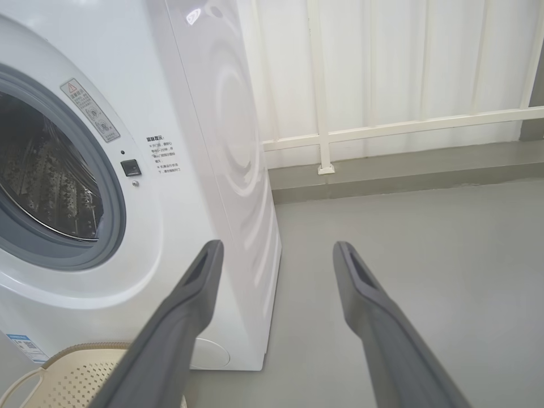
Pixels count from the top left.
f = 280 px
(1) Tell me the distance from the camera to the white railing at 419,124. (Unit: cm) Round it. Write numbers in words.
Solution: one hundred twenty-one centimetres
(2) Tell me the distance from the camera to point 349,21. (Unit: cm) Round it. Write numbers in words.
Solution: one hundred twelve centimetres
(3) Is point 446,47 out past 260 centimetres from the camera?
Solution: no
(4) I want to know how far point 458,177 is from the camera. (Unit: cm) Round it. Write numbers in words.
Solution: one hundred eleven centimetres
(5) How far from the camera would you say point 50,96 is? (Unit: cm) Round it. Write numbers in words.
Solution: thirty-five centimetres
